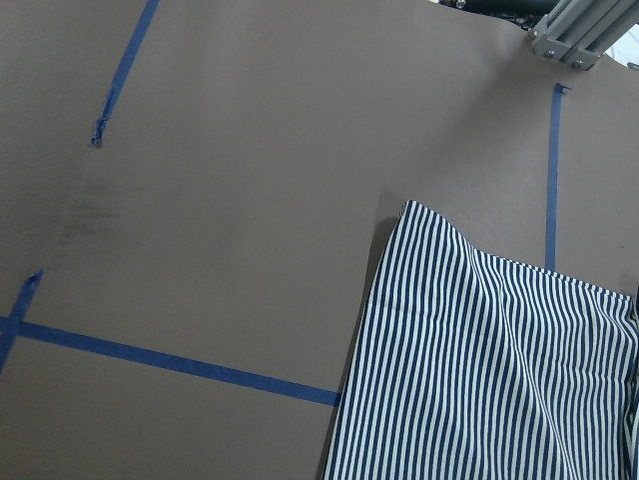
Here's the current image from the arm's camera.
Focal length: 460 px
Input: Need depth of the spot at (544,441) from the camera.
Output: 13.9 inches
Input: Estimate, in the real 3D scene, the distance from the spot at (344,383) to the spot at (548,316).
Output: 7.2 inches
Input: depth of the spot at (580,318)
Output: 15.5 inches
